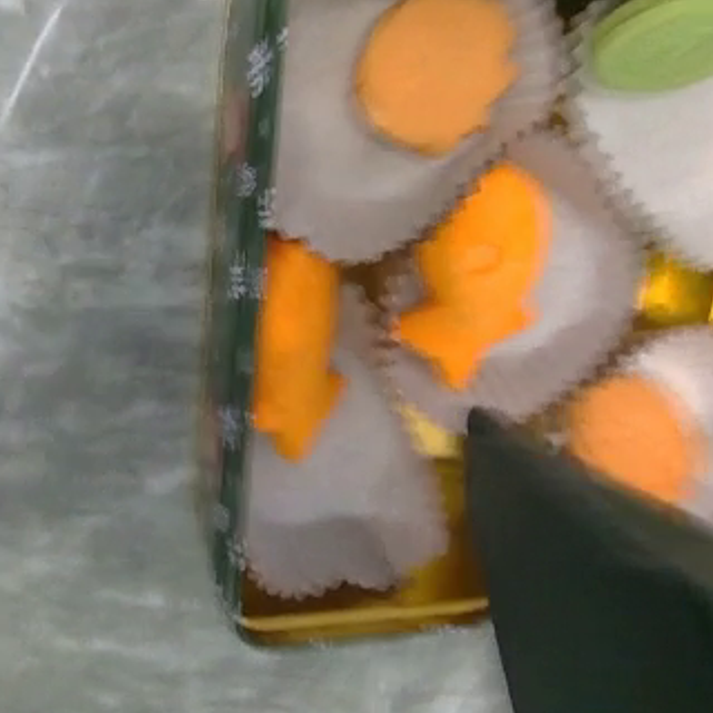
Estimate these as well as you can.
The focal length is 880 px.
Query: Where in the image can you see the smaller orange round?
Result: (638, 435)
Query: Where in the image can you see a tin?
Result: (232, 337)
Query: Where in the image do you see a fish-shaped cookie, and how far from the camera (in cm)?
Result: (482, 277), 23.4 cm
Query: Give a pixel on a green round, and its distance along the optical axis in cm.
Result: (685, 27), 21.2 cm
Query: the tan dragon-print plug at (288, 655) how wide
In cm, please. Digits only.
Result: No tan dragon-print plug visible.
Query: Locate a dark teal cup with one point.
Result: No dark teal cup in view.
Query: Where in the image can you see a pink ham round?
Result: Not in the image.
